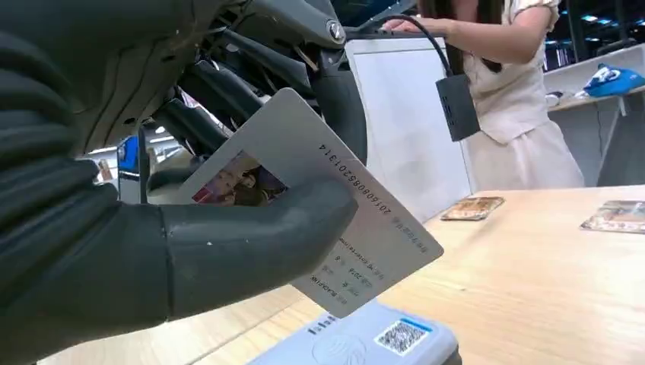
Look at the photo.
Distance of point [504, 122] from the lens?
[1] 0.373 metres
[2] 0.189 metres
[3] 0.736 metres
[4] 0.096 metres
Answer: [3]
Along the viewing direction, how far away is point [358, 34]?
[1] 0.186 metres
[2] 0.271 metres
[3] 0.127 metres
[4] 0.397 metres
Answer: [4]
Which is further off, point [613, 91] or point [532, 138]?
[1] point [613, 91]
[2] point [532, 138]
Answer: [1]
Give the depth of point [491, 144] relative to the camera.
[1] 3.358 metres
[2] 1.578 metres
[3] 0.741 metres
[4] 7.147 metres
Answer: [3]
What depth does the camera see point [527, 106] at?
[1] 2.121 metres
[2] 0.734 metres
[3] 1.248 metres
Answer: [2]
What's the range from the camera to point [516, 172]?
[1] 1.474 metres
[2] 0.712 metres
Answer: [2]
